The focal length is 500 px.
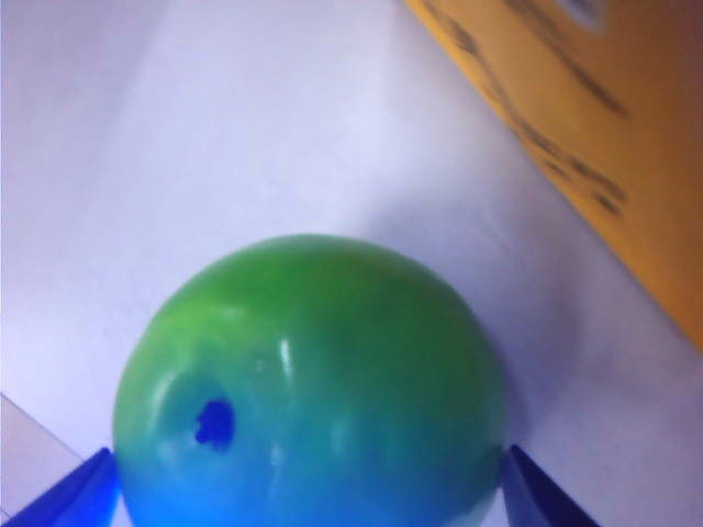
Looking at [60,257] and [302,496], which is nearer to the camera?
[302,496]

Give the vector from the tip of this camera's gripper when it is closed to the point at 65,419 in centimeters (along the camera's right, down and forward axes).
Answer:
(-10.1, 2.2, 9.3)

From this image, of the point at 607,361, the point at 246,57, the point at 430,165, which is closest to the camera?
the point at 607,361

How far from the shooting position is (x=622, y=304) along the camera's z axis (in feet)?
0.417

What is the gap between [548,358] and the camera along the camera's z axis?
13.1 centimetres

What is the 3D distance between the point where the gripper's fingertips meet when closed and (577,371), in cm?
7.3

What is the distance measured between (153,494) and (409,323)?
51 millimetres

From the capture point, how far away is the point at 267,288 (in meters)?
0.085

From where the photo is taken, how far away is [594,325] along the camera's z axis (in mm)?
129

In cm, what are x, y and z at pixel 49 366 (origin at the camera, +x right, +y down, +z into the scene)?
(-12.0, 4.1, 19.6)

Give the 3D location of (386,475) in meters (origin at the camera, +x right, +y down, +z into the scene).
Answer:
(0.004, 0.033, 0.078)

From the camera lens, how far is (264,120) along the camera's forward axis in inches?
6.96

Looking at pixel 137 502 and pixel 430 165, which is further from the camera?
pixel 430 165

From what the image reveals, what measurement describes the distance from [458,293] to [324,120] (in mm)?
74

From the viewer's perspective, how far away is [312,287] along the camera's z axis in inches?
3.33

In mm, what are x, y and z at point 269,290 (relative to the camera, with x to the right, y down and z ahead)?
(-15, 5, 85)

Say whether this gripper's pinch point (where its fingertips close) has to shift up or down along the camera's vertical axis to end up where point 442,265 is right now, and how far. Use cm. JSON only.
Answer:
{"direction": "up", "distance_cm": 3.6}

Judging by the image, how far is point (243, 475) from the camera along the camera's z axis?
78mm

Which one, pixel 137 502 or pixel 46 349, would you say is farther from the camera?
pixel 46 349

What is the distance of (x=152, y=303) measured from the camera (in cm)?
18.2

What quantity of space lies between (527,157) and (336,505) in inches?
4.17

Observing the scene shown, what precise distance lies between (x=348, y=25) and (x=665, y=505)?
165 mm

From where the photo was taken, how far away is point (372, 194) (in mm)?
157

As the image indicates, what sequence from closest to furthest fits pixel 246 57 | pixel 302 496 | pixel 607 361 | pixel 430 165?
pixel 302 496, pixel 607 361, pixel 430 165, pixel 246 57

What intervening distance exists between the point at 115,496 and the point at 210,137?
0.129 metres

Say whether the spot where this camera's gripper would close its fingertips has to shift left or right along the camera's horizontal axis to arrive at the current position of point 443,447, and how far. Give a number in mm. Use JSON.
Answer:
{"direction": "right", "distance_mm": 23}

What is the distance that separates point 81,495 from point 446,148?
0.123 metres
